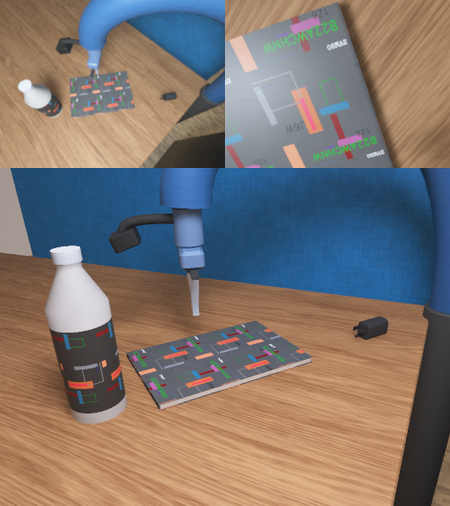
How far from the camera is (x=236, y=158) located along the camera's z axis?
18.7 centimetres

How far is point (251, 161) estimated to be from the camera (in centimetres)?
18.6

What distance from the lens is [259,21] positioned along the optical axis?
6.82 inches

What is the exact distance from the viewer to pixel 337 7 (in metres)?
0.153

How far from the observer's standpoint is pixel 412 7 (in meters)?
0.152

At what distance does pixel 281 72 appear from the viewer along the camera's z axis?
16.7cm
